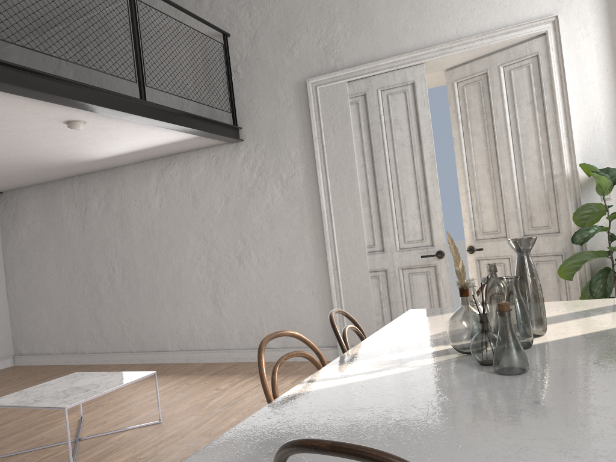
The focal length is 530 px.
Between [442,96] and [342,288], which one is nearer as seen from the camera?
[342,288]

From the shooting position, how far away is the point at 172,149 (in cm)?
598

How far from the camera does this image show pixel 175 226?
6.34 meters

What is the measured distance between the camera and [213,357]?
615 cm

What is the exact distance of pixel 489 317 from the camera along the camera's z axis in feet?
6.68

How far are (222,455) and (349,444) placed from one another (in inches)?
19.5

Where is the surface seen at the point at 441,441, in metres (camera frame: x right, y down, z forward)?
(0.29, 0.45, 1.16)

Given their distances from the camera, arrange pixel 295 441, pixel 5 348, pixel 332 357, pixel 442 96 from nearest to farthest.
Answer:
pixel 295 441 < pixel 332 357 < pixel 5 348 < pixel 442 96

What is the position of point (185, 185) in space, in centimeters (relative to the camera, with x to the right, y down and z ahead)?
(-144, -59, 626)

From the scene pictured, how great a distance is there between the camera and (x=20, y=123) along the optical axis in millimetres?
4264

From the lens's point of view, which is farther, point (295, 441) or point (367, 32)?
point (367, 32)

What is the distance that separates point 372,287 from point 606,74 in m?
2.79

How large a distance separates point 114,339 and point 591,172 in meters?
5.67

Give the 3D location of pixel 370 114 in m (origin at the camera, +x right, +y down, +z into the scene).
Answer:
(0.63, -1.21, 5.32)

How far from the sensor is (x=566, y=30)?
4.55m

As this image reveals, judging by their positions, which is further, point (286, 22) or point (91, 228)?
point (91, 228)

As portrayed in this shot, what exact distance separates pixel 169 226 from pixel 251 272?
123cm

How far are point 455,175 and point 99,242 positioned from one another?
41299 millimetres

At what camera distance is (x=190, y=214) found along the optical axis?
624 centimetres

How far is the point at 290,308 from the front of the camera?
226 inches

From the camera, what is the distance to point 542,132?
4.74 m

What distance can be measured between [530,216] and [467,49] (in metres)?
1.63

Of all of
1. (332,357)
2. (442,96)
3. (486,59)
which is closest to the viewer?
(486,59)
